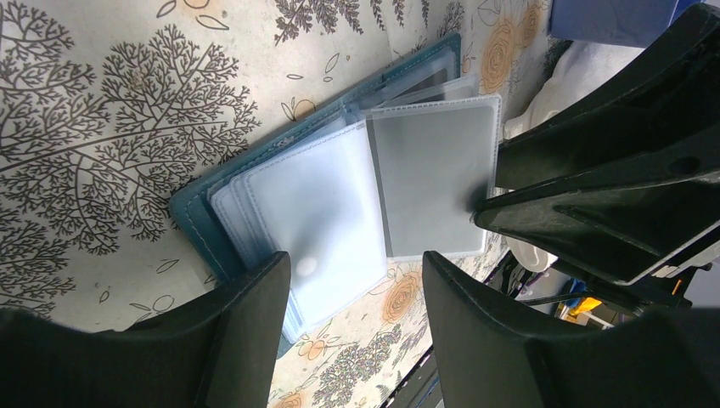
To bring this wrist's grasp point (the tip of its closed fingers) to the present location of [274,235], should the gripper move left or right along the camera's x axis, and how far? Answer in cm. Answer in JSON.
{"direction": "left", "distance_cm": 3.1}

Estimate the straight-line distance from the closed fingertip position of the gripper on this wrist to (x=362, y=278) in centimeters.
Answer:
4.4

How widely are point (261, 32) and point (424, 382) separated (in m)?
0.35

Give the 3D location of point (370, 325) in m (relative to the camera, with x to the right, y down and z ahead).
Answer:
(0.006, 0.079, 0.243)

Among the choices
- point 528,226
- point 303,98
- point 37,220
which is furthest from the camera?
point 528,226

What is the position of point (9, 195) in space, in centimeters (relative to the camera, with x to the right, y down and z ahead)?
(-8.5, -0.3, 8.8)

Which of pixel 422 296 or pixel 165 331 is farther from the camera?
pixel 422 296

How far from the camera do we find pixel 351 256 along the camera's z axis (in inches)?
6.96

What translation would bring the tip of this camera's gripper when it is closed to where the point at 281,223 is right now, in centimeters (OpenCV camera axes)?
(-2.9, -1.3, -0.9)

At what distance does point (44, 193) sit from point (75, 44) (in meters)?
0.04

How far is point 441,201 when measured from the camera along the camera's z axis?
0.564 ft

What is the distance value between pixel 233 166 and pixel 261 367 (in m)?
0.07

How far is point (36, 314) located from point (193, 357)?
0.237 feet

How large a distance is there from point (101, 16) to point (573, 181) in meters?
0.17

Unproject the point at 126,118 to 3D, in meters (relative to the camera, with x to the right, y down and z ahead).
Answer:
(-0.064, -0.024, 0.099)

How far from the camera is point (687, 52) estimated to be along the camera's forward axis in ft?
0.49

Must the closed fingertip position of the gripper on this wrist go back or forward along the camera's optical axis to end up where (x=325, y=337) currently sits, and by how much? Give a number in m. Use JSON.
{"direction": "forward", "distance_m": 0.061}

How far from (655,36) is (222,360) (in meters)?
0.29

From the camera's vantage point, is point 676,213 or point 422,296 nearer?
point 676,213

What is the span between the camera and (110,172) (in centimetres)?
10.1

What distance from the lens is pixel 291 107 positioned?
13.6cm

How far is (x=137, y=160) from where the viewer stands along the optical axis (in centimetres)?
10.5

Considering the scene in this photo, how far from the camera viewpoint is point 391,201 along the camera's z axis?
0.586ft

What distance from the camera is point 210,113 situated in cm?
11.5

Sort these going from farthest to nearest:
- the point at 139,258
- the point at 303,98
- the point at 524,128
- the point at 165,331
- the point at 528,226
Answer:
the point at 524,128
the point at 528,226
the point at 303,98
the point at 139,258
the point at 165,331

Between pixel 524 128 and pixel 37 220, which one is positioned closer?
pixel 37 220

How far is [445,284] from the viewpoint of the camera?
0.357ft
